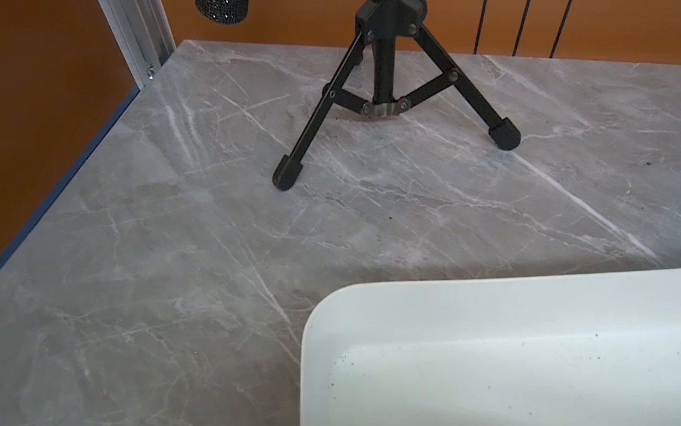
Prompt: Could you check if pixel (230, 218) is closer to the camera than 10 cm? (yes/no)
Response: No.

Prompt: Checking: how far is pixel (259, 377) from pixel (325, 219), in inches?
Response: 4.0 in.

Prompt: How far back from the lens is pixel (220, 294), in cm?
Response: 22.8 cm.

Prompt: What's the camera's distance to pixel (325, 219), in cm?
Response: 26.0 cm.

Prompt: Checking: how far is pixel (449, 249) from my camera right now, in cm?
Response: 23.9 cm.

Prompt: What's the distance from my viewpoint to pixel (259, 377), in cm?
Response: 19.4 cm.

